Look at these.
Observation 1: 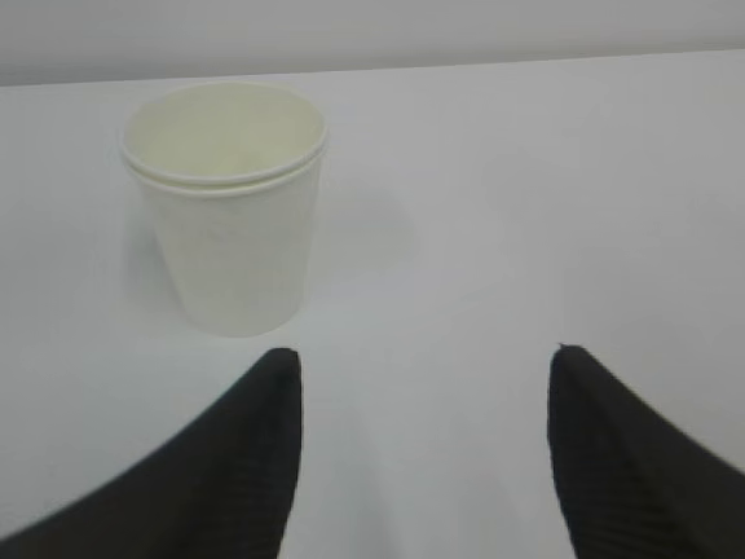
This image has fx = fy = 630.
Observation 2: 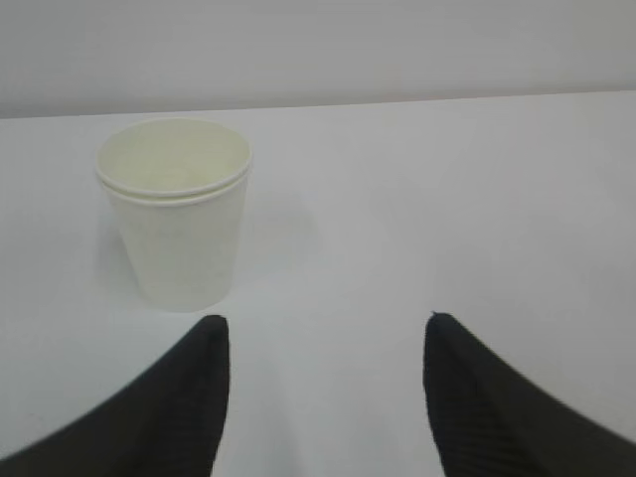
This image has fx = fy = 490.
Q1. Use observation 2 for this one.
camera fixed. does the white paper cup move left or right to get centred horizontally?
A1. right

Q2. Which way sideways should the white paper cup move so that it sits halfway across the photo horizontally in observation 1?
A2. right

